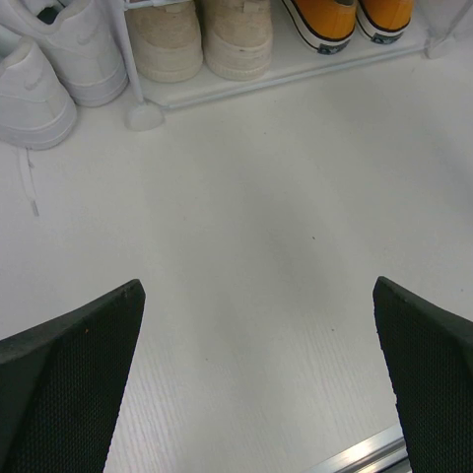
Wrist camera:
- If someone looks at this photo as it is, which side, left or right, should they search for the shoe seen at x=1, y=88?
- Left.
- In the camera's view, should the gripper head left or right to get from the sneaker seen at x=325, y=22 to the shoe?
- Left.
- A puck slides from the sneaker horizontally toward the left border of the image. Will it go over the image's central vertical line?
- Yes.
